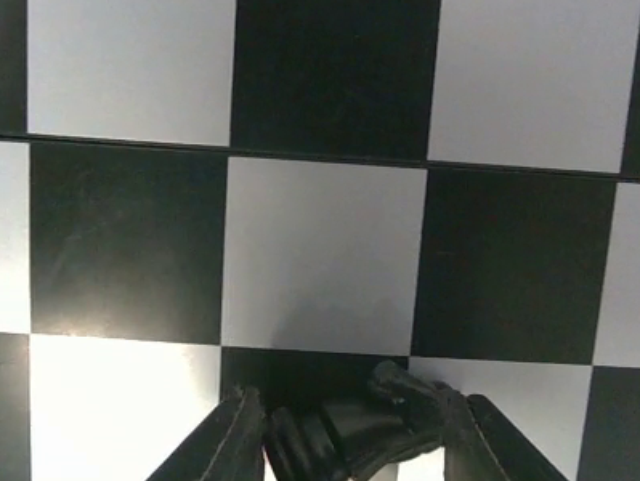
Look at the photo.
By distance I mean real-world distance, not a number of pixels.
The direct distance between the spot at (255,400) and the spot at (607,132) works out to seven centimetres.
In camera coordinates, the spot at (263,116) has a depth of ten centimetres.
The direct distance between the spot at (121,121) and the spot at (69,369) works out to four centimetres.
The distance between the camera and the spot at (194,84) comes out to ten centimetres.
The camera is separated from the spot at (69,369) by eleven centimetres.
